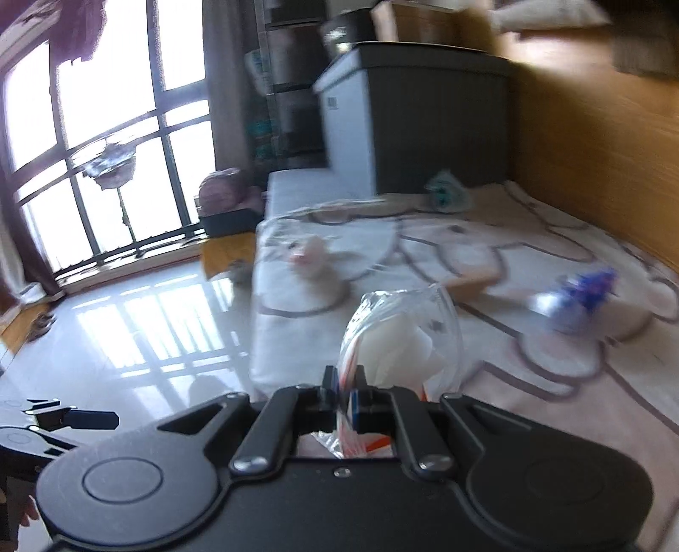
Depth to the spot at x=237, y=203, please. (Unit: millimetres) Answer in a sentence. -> The spot at x=237, y=203 sits 1405 mm from the camera.
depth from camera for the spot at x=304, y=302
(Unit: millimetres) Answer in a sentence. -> The spot at x=304, y=302 appears at a camera distance of 375 mm.
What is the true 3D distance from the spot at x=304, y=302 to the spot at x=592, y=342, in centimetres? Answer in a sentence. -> The spot at x=304, y=302 and the spot at x=592, y=342 sit about 33.3 cm from each other.
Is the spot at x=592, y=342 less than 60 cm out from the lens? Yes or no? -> yes
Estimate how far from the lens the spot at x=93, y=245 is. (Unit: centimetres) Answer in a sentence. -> The estimated depth of the spot at x=93, y=245 from the camera is 180.0 cm.
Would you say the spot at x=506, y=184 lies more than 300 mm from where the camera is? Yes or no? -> yes
